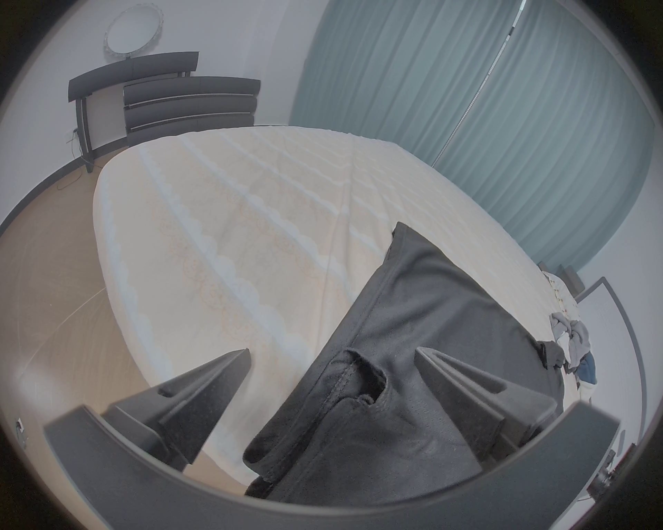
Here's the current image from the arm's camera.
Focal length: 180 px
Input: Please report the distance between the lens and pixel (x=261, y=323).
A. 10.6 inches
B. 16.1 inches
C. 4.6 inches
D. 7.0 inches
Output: C.
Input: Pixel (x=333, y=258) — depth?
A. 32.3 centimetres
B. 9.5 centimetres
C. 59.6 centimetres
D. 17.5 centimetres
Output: D.
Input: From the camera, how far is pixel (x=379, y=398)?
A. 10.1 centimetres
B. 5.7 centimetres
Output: A.
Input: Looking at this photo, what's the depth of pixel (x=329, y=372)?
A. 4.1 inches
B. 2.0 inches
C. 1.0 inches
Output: A.
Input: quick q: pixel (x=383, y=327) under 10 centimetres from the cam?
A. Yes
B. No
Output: B.
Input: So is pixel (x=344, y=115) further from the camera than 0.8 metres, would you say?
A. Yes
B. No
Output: A.
